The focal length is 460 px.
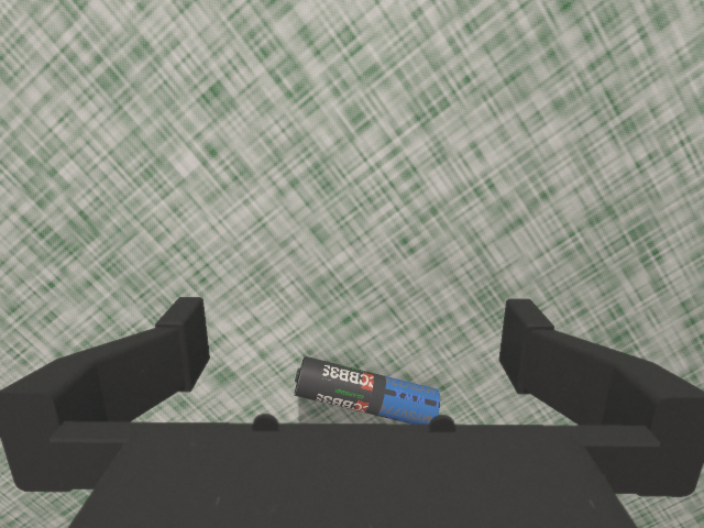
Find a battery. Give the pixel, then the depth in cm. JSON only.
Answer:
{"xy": [366, 392], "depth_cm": 20.4}

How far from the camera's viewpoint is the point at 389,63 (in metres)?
0.175

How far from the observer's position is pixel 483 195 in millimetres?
191

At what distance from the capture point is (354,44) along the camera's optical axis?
0.173m

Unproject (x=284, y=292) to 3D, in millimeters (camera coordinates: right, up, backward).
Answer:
(-30, -13, -207)

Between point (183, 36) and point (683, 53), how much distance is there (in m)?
0.188

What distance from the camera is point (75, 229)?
0.650 feet

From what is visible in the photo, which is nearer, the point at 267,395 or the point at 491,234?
the point at 491,234

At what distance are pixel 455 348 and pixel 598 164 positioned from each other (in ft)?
0.326

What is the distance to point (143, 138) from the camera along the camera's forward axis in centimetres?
18.5

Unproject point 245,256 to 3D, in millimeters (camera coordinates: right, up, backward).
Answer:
(-47, 3, -201)

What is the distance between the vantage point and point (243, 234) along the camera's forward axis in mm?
198

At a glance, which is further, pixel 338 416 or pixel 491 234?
pixel 338 416

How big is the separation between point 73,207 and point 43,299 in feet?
0.158

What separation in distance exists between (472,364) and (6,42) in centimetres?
23.4

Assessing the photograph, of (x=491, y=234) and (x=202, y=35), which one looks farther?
(x=491, y=234)

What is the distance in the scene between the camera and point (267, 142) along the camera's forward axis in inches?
7.29

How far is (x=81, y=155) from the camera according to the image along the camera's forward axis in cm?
18.8
